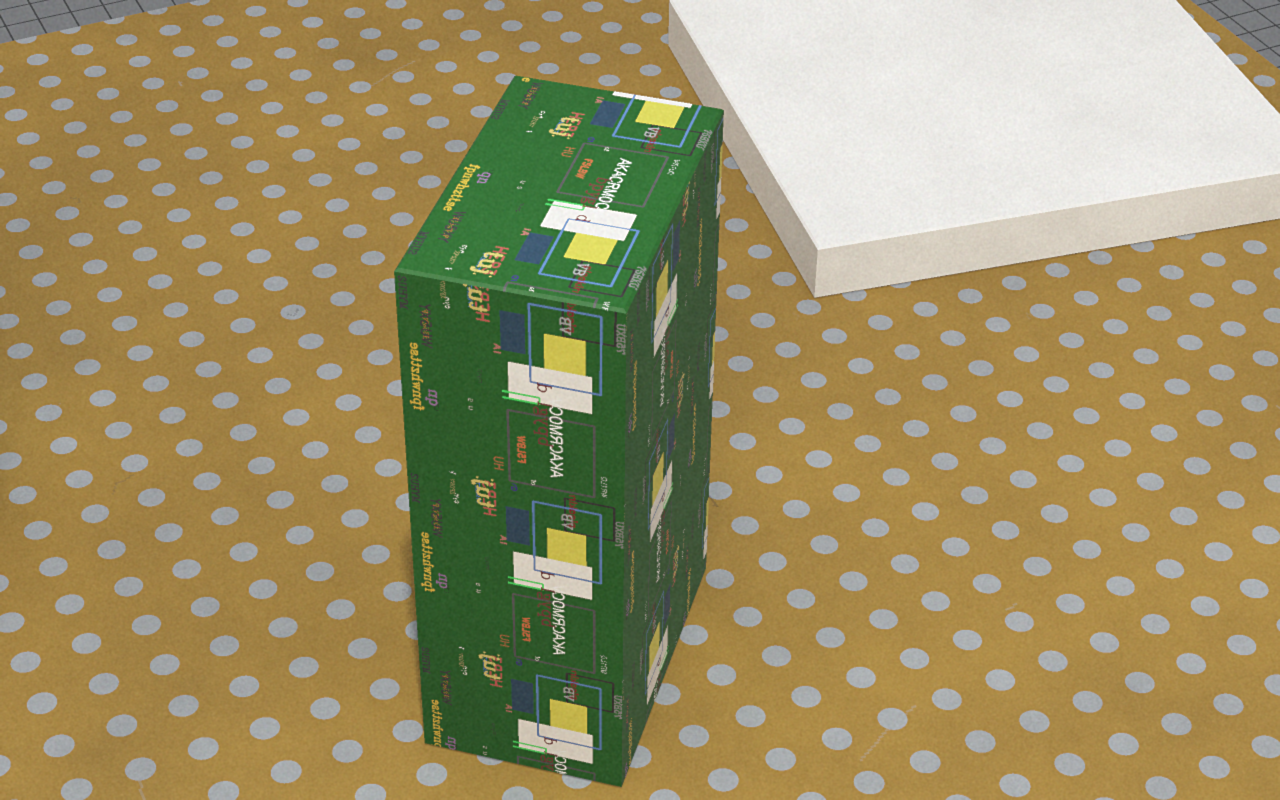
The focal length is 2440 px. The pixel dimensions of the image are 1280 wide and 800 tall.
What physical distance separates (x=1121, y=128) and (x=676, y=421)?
0.322 meters

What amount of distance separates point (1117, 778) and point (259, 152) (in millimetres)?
427

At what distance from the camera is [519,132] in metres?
0.645

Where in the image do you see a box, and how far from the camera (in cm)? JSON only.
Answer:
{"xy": [561, 421], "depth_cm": 61.3}

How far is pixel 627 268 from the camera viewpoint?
23.57 inches

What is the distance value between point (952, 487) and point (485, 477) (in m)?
0.216

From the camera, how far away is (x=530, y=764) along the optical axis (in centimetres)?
69.7

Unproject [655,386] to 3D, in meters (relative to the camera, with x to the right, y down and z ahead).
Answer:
(0.004, -0.004, 0.635)

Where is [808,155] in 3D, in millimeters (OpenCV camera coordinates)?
(63, -91, 905)

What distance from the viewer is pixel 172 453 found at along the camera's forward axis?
0.804 meters

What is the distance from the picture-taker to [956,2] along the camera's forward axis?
0.993 m

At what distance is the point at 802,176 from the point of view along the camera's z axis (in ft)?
2.933

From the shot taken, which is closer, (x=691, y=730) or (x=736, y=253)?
(x=691, y=730)

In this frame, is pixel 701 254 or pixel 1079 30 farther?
pixel 1079 30

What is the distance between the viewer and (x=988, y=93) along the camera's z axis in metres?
0.940

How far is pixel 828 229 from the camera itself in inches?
34.18

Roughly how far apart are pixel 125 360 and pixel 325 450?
0.287ft
